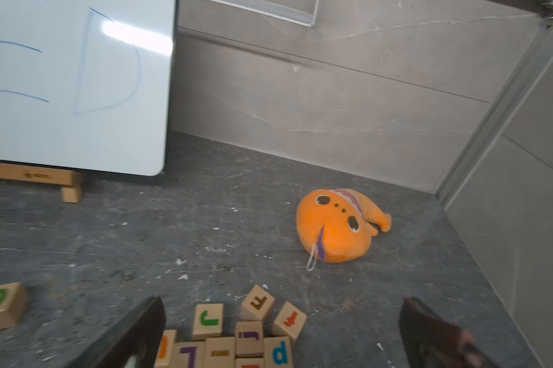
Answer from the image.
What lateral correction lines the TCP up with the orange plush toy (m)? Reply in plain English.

With respect to the gripper tips, the lateral displacement of the orange plush toy is 0.069 metres to the right.

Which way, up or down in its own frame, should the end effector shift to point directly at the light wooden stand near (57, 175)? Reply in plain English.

In the gripper's frame, the vertical direction toward the light wooden stand near (57, 175) is down.

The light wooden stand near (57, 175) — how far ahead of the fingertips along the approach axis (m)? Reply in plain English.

Only counting the approach direction, the light wooden stand is forward of the fingertip plane by 0.243 metres.

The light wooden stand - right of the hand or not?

No

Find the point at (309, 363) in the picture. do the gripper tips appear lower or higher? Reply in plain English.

In the picture, the gripper tips appear higher than the point at (309, 363).

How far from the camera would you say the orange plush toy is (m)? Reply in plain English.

Relative to the camera, the orange plush toy sits at a depth of 0.358 metres.

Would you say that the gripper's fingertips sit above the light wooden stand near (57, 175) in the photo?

No.

